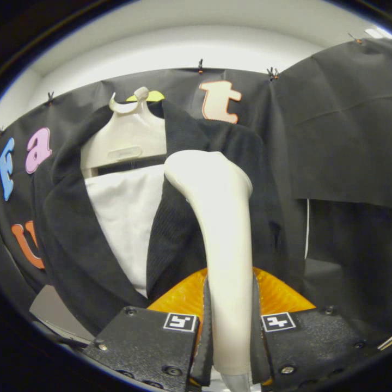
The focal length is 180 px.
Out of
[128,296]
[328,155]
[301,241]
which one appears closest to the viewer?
[128,296]

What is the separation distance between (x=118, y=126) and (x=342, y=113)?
1.988 ft

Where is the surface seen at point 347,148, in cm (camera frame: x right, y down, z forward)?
(45.1, -18.0, 36.8)

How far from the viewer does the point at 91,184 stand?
0.594 ft

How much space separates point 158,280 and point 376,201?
56.1 cm

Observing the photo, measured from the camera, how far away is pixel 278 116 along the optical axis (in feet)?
2.174

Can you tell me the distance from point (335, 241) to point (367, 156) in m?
0.438

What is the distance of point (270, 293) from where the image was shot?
86 mm

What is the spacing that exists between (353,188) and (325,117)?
0.303 metres

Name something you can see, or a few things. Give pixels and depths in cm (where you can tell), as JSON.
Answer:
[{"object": "jacket", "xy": [68, 239]}, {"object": "steamer", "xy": [223, 245], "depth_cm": 11.1}, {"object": "white cloth", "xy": [125, 217], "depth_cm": 18.4}, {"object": "pale hanger", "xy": [125, 138]}]

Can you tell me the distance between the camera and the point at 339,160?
0.409m

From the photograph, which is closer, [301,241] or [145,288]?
[145,288]

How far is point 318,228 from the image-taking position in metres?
0.621

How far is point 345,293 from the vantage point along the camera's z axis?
1.428 feet

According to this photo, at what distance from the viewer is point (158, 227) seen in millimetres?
168

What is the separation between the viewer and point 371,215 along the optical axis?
0.354 meters

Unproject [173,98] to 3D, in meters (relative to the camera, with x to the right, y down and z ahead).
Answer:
(-0.113, -0.445, 0.603)

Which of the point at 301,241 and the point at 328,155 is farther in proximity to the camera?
the point at 301,241
